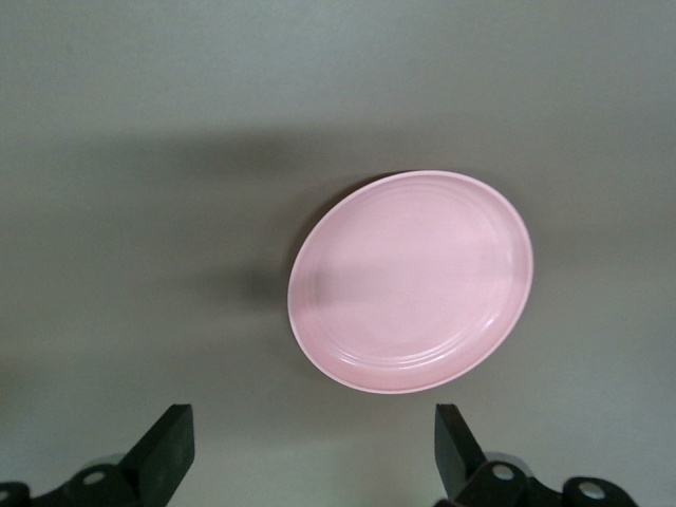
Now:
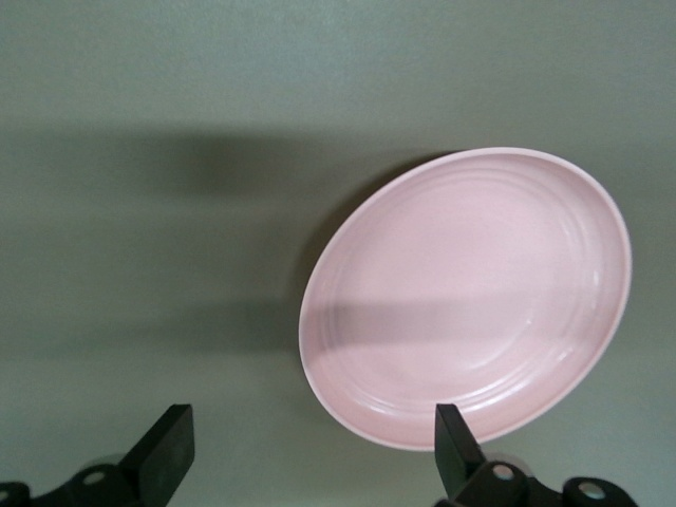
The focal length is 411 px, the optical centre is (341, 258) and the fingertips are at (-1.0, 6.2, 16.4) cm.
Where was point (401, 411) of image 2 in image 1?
[373, 365]
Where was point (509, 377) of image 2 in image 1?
[453, 338]
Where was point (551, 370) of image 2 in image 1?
[483, 332]
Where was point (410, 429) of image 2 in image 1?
[380, 378]
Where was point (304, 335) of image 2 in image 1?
[292, 302]
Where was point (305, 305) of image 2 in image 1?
[290, 279]
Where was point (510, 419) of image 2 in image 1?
[454, 370]
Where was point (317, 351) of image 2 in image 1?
[302, 314]
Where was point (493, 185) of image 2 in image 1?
[428, 196]
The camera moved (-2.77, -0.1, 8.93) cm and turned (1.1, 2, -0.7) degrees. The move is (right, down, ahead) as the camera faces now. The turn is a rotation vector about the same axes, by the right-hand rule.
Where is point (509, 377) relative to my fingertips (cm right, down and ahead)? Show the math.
In image 1: (453, 338)
Lens distortion: small
Corrected for the turn = (453, 338) rotated by (-1.1, -2, 0.7) degrees = (437, 347)
Parallax in x = 437 - 509 = -72 px
Pixels from centre = 437 - 341 = 96 px
Depth = (focal length * move right - pixels from centre * move ahead) / parallax = (411 * (-2.77) - 96 * 8.93) / (-72) = (-1138.47 - 857.28) / (-72) = -1995.75 / (-72) = 27.7 cm
Right of the camera ≈ 11.5 cm
Down from the camera ≈ 8.2 cm
From the fingertips = (right, down, depth) - fingertips = (11.5, 8.2, 27.7) - (-1.0, 6.2, 16.4) = (12.5, 2.0, 11.3) cm
If I closed now, would that point be between the fingertips? no
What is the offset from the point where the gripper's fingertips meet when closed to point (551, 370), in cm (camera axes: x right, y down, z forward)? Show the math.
In image 1: (483, 332)
Lens distortion: small
Corrected for the turn = (483, 332) rotated by (-1.1, -2, 0.7) degrees = (467, 341)
Parallax in x = 467 - 551 = -84 px
Pixels from centre = 467 - 341 = 126 px
Depth = (focal length * move right - pixels from centre * move ahead) / parallax = (411 * (-2.77) - 126 * 8.93) / (-84) = (-1138.47 - 1125.18) / (-84) = -2263.65 / (-84) = 26.9 cm
Right of the camera ≈ 13.9 cm
Down from the camera ≈ 7.4 cm
From the fingertips = (right, down, depth) - fingertips = (13.9, 7.4, 26.9) - (-1.0, 6.2, 16.4) = (14.9, 1.2, 10.5) cm
If I closed now, would that point be between the fingertips? no
